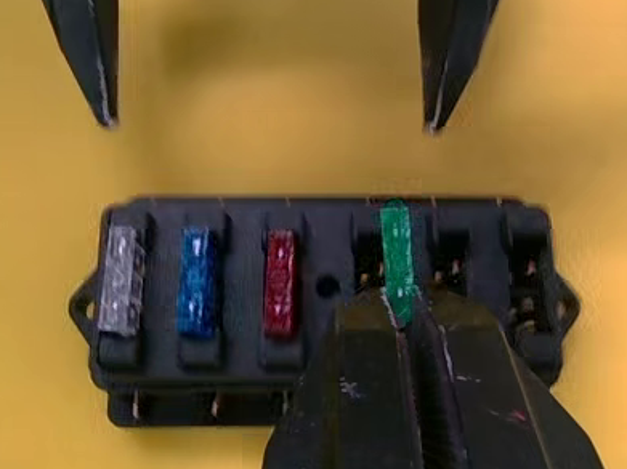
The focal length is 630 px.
Which is closer to the camera if you compare the surface at (376,308) and the surface at (477,240)?
Answer: The surface at (376,308).
Distance from camera to the surface at (222,92): does it exceed 40 cm?
Answer: No.
Could you estimate how far the surface at (249,175) is from the camera?
Answer: Approximately 15.4 cm.
For the log: distance between the surface at (376,308) and the surface at (249,175)?
Answer: Approximately 7.4 cm.
Tell me the distance from the viewpoint to the surface at (76,23).
Answer: Approximately 12.9 cm.
